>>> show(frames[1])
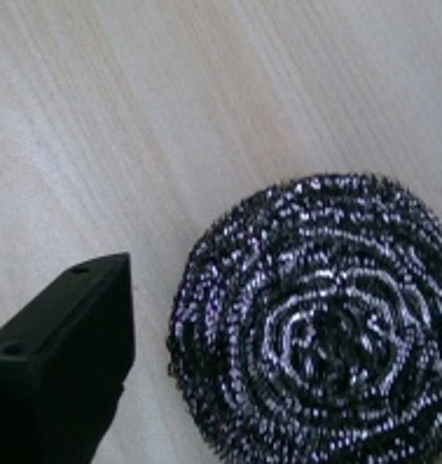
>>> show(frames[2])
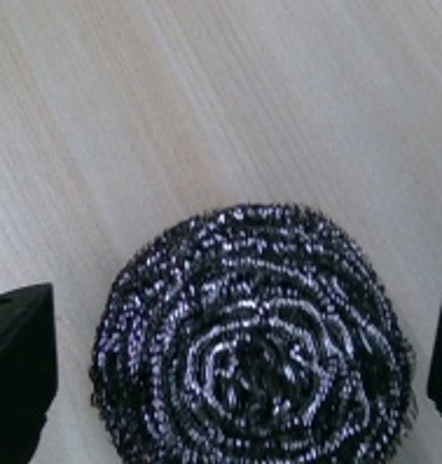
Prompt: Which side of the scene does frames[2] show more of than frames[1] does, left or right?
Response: right

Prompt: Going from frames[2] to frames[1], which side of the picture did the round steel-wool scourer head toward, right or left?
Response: right

